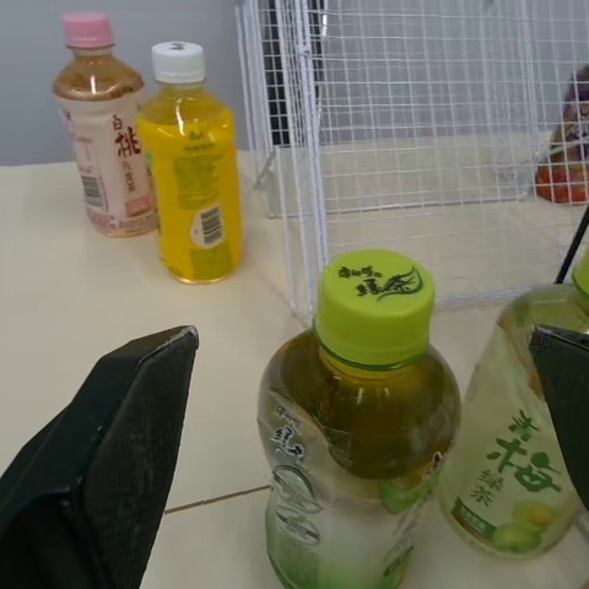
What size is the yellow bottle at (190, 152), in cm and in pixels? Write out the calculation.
Real size ≈ 16.0 cm
Endpoints: (171, 42), (213, 281)
Size in pixels = sqrt((213 - 171)^2 + (281 - 42)^2) = 243 px
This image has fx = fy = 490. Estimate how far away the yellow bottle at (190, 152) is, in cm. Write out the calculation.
Depth = focal length * real size / size in pixels = 490 * 16.0 / 243 = 32.3 cm
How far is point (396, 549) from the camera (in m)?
0.168
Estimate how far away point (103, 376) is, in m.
0.072
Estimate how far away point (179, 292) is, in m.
0.360
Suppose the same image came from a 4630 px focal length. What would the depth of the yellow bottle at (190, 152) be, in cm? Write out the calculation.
Depth = focal length * real size / size in pixels = 4630 * 16.0 / 243 = 304.9 cm
